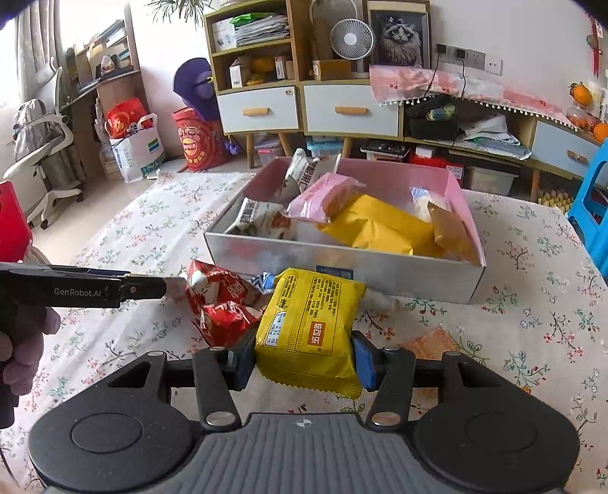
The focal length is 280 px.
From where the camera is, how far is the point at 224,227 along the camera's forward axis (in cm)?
27.8

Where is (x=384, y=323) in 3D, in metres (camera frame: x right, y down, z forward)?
(0.064, 0.044, 0.220)

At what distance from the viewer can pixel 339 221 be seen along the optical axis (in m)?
0.267

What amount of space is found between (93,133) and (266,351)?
216.6cm

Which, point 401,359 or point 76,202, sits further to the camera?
point 76,202

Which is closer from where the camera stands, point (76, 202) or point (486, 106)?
point (486, 106)

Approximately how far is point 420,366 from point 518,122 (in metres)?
1.252

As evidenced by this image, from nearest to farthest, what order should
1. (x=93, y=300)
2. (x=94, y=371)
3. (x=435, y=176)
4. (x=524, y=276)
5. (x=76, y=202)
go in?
(x=93, y=300), (x=94, y=371), (x=524, y=276), (x=435, y=176), (x=76, y=202)

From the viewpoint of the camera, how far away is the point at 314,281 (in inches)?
6.17

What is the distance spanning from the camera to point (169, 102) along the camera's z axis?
4.575 feet

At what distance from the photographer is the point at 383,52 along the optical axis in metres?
0.925

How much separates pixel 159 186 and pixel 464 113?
1062mm

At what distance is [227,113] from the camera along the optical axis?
1.084 meters

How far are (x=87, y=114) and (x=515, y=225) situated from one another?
230.7 centimetres

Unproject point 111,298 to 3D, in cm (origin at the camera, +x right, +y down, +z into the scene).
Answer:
(-12.7, 2.0, 15.3)

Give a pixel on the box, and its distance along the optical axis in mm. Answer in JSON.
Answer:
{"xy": [342, 266], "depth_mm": 232}

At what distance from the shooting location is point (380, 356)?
9.4 centimetres

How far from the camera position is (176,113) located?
1210mm

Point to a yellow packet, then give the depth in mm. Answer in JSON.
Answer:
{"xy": [310, 323], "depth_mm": 132}
